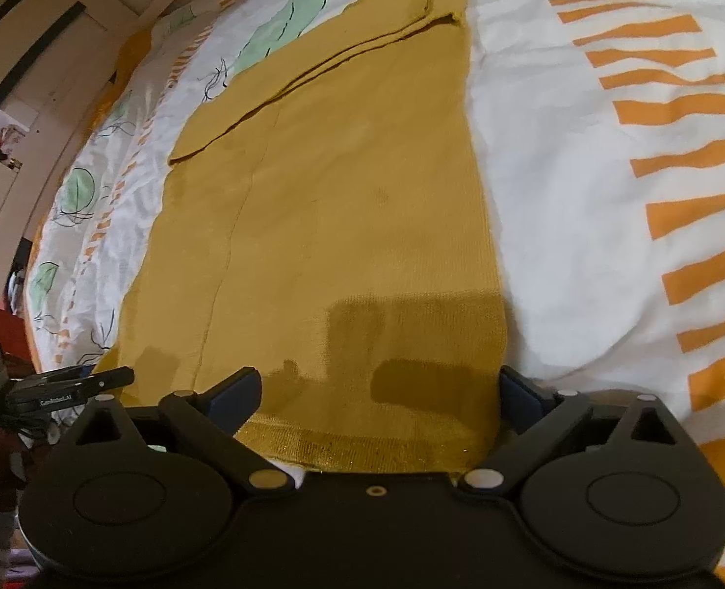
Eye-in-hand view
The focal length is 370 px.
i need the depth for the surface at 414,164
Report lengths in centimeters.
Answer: 18.5 centimeters.
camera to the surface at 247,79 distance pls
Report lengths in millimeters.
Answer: 402 millimeters.
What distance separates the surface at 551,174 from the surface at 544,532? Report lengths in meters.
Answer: 0.146 meters.
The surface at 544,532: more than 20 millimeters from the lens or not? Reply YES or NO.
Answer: YES.
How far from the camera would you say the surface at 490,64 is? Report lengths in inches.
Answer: 7.4 inches.
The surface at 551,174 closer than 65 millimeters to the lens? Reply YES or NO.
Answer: NO.
